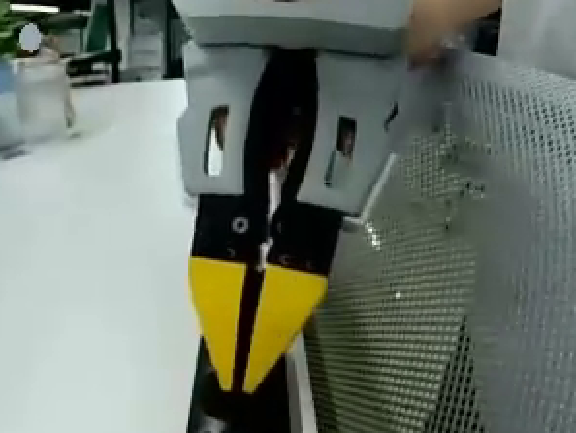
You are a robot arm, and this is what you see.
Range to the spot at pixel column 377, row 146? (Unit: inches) 5.1in.
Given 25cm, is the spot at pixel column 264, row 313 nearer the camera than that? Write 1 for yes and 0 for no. 1
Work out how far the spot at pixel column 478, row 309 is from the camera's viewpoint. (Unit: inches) 6.7in.
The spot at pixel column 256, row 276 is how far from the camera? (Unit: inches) 5.2in.
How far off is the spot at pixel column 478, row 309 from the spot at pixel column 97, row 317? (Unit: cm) 19.1cm.
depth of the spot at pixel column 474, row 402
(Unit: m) 0.150m.
